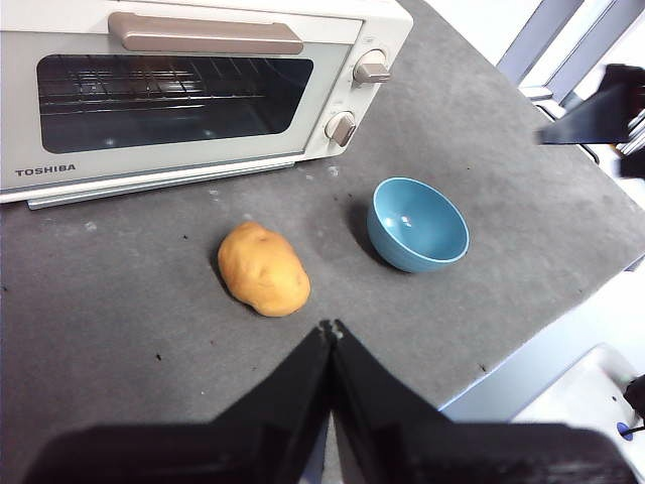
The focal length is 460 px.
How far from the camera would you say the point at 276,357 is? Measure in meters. It's 0.399 m away.
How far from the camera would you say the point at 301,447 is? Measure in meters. It's 0.082 m away.
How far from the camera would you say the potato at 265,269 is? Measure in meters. It's 0.393 m away.
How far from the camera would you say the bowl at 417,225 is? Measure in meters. It's 0.561 m away.
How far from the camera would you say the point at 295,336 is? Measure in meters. It's 0.420 m away.
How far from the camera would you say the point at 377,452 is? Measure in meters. It's 0.066 m away.
